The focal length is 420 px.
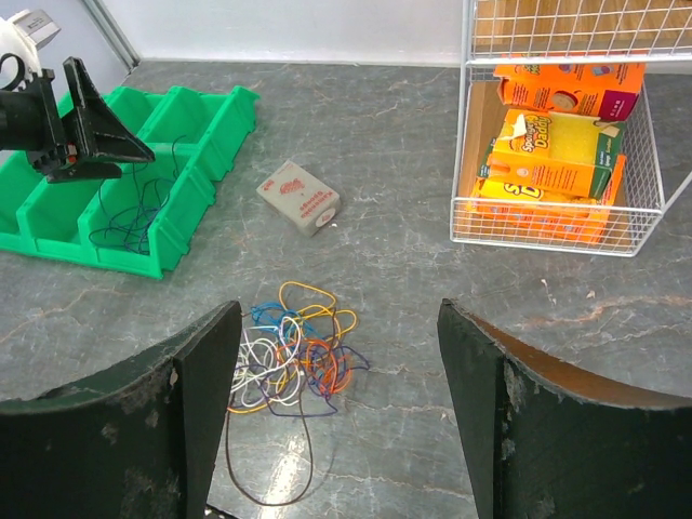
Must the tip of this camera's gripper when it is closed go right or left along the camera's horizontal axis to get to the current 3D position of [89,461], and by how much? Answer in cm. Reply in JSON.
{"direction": "left", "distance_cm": 3.5}

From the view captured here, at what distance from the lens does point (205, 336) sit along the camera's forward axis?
111 mm

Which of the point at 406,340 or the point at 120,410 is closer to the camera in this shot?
the point at 120,410

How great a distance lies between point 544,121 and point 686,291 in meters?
0.228

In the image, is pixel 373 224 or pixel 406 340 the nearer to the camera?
pixel 406 340

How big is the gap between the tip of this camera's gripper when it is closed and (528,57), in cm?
26.1

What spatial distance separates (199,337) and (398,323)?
384mm

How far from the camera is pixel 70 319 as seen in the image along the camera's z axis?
22.73 inches

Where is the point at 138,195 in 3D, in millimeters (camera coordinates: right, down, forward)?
(-310, -98, 636)

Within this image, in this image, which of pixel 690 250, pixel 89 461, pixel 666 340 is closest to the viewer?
pixel 89 461

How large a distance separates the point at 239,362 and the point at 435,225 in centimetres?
29.1

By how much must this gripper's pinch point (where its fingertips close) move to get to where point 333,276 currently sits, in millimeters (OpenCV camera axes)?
(-11, 2, 378)

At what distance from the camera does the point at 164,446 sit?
85 millimetres

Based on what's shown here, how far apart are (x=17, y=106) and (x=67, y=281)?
29.5 centimetres

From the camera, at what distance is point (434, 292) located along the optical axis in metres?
0.487

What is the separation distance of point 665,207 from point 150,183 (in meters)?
0.658

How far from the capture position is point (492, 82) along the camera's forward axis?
2.091 ft

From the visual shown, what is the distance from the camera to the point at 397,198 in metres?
0.573

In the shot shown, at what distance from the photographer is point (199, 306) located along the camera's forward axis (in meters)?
0.545

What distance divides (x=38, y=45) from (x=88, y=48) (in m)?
0.577

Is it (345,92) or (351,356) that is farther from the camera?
(345,92)

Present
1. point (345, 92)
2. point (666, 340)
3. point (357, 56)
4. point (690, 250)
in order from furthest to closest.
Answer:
point (357, 56), point (345, 92), point (690, 250), point (666, 340)

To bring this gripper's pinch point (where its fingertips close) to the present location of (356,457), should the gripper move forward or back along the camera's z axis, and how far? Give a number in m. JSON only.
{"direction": "forward", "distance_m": 0.261}

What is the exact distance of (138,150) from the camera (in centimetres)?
47.4

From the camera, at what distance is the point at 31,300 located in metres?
0.611

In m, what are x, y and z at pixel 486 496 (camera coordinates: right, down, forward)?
(0.035, 0.058, 0.103)

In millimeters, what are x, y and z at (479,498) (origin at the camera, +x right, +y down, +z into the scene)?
(35, 62, 109)
